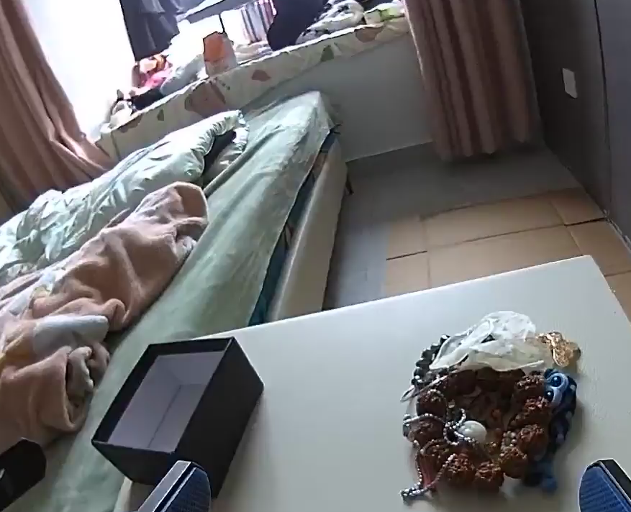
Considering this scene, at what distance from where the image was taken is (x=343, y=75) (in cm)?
168.2

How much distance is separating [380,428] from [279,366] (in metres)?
0.13

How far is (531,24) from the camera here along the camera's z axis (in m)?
1.34

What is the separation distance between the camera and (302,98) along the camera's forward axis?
1570 millimetres

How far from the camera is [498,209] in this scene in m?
1.33

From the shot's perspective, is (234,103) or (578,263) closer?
(578,263)

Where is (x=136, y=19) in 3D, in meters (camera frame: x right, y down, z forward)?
(-0.950, -1.238, 1.911)

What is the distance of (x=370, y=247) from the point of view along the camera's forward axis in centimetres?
140.5

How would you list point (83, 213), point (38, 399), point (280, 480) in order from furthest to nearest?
point (83, 213)
point (38, 399)
point (280, 480)

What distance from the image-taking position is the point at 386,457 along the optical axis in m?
0.27

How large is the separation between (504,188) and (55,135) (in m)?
1.99

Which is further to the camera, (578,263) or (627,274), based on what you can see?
(627,274)

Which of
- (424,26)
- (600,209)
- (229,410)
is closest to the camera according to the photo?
(229,410)

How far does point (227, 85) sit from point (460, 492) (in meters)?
1.83

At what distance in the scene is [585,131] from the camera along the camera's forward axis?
112.5cm

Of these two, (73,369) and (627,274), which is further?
(627,274)

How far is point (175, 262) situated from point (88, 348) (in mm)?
198

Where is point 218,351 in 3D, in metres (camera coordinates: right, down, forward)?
(-0.083, 0.077, 0.362)

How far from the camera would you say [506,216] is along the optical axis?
1280mm

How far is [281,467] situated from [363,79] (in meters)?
1.64

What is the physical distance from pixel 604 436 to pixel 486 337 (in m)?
0.11

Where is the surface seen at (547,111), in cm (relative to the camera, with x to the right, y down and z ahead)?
(84.5, -59.3, 146.8)

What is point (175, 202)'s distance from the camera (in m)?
0.79
